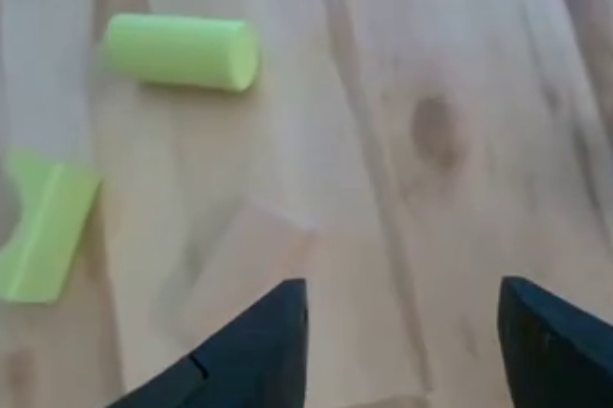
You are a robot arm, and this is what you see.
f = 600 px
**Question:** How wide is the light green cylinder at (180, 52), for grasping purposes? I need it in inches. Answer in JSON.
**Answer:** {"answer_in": 1.1}

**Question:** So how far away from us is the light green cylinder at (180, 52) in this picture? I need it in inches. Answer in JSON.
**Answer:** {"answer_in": 9.9}

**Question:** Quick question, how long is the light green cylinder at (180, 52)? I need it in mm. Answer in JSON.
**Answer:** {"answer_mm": 68}

